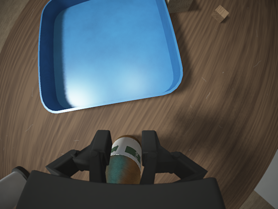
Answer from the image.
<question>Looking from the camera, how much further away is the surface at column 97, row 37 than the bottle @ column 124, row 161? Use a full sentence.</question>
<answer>The camera's distance to the surface at column 97, row 37 is greater than its distance to the bottle @ column 124, row 161 by 0.095 metres.</answer>
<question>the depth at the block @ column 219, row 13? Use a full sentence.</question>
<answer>Seen from the camera, the block @ column 219, row 13 lies at a depth of 0.207 metres.</answer>
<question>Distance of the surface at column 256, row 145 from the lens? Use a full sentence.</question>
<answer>The estimated depth of the surface at column 256, row 145 from the camera is 0.239 metres.</answer>
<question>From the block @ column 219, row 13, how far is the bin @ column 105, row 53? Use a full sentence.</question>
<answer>The vector from the block @ column 219, row 13 to the bin @ column 105, row 53 has a length of 0.244 metres.</answer>
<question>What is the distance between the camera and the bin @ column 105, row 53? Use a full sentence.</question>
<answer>The bin @ column 105, row 53 sits 0.236 metres from the camera.</answer>
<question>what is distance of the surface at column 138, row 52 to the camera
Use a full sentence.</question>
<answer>The camera depth at the surface at column 138, row 52 is 0.234 metres.</answer>
